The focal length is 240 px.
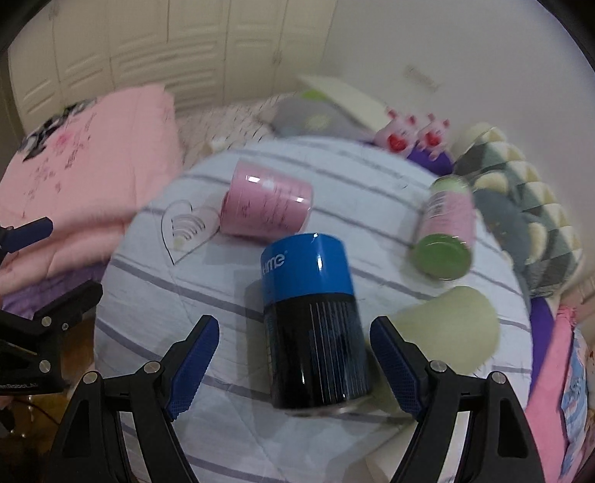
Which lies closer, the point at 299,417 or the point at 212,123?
the point at 299,417

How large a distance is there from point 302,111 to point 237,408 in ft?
3.899

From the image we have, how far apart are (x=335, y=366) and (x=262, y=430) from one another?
85mm

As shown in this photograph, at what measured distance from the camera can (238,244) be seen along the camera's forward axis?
0.716 ft

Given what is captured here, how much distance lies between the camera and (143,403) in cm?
4.9

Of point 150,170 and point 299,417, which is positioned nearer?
point 299,417

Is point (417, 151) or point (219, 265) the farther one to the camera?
point (417, 151)

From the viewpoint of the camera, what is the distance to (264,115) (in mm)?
1174

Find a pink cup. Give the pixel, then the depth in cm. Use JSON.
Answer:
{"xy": [265, 210], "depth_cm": 19.9}

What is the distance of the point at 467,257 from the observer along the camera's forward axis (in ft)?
0.636

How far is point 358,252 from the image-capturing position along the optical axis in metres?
0.239

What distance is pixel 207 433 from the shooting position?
0.122 metres

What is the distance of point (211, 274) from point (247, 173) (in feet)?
0.306

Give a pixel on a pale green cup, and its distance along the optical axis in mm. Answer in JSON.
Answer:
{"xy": [452, 325], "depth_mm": 137}

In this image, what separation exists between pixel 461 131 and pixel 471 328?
1178 millimetres

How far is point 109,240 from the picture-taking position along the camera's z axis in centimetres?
46.3

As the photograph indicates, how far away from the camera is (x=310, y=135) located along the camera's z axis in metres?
0.979

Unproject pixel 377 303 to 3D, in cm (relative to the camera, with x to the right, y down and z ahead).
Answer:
(7.6, 5.8, 21.0)

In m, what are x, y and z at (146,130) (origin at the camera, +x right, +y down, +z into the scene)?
(-0.513, -0.393, 0.633)
